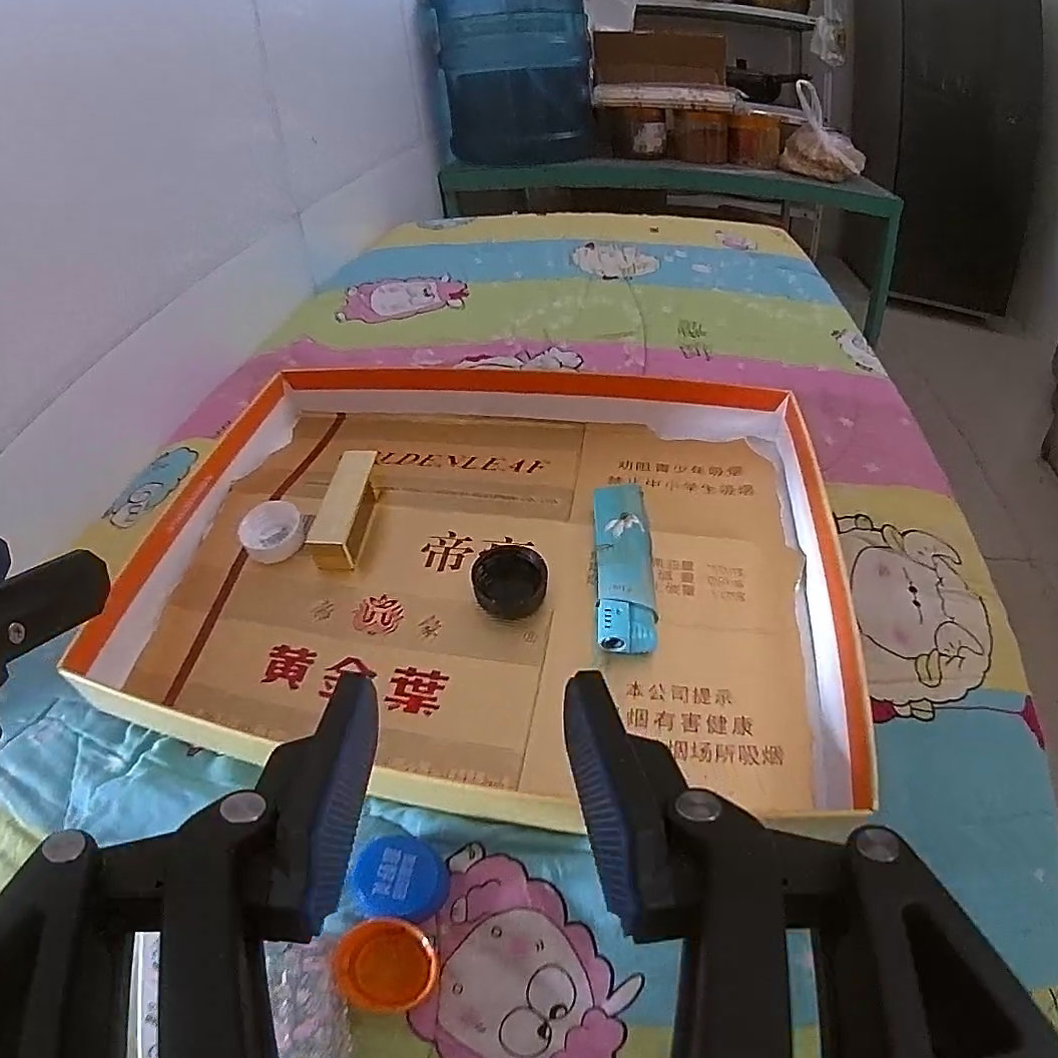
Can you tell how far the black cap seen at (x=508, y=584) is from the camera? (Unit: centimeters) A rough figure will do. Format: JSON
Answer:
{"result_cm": 24}
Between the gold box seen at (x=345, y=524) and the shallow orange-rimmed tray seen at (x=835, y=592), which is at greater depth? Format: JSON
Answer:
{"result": "gold box"}
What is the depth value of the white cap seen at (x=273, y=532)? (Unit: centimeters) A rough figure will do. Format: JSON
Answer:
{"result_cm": 28}
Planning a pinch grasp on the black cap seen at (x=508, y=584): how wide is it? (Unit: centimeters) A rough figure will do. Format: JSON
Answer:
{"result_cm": 3}
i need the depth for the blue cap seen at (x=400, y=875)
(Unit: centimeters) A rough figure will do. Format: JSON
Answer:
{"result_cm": 16}
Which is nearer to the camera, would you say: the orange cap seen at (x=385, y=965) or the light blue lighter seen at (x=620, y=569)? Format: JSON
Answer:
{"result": "orange cap"}
